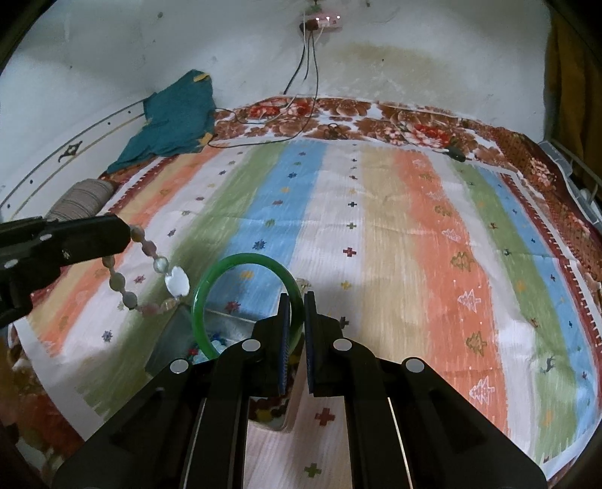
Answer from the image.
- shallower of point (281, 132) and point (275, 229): Point (275, 229)
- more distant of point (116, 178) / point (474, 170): Point (116, 178)
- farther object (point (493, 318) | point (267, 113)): Point (267, 113)
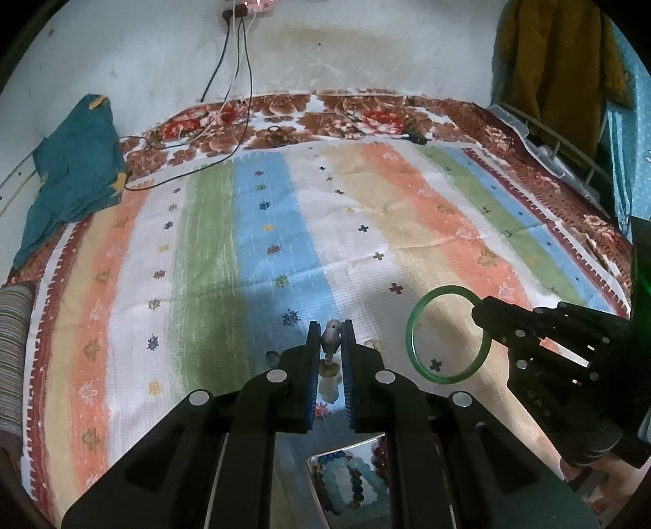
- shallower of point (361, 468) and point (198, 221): Point (361, 468)
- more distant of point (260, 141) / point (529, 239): Point (260, 141)
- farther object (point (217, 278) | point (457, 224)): Point (457, 224)
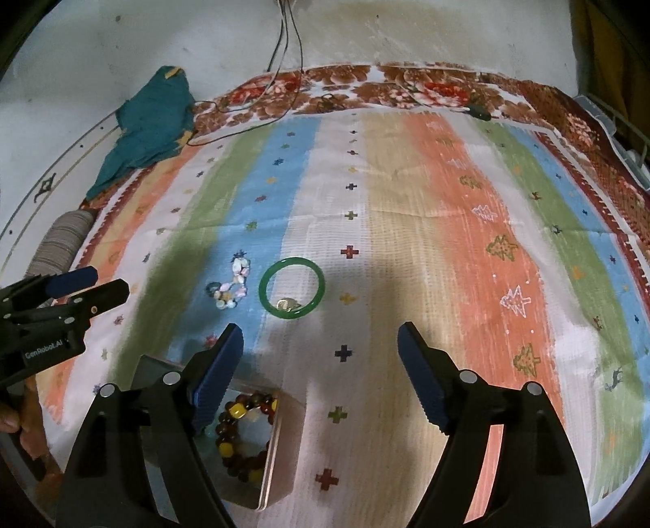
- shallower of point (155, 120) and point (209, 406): Point (209, 406)
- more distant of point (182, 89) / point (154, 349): Point (182, 89)
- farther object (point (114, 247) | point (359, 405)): Point (114, 247)
